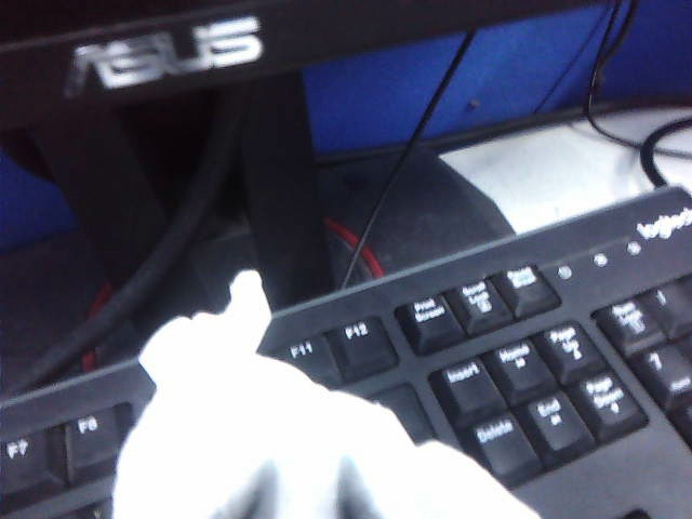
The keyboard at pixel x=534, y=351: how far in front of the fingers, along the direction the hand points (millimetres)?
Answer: approximately 53 mm
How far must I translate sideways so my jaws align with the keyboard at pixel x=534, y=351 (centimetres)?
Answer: right: 6.3 cm
